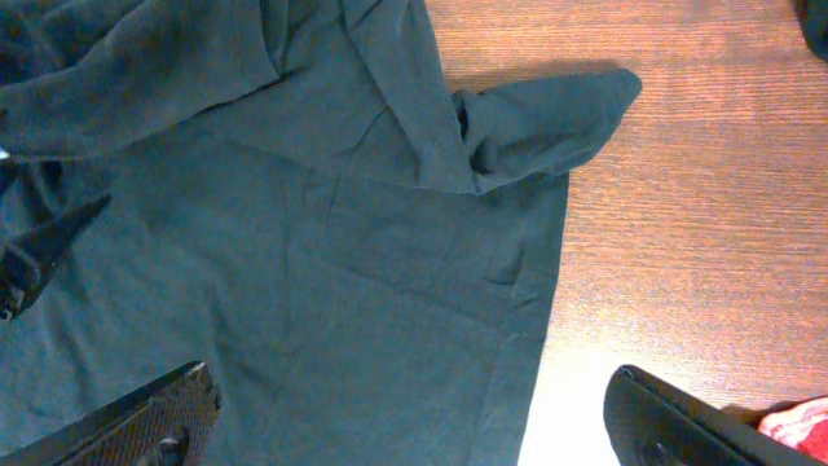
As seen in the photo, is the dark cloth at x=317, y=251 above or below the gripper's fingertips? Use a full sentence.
In the photo, the dark cloth at x=317, y=251 is above the gripper's fingertips.

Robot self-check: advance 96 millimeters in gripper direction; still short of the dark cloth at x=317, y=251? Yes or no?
yes

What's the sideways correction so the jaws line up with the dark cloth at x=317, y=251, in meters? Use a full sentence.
Compared with the fingertips, the dark cloth at x=317, y=251 sits off to the side by 0.069 meters left.

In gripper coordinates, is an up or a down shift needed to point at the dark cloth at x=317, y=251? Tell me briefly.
You'd move down.

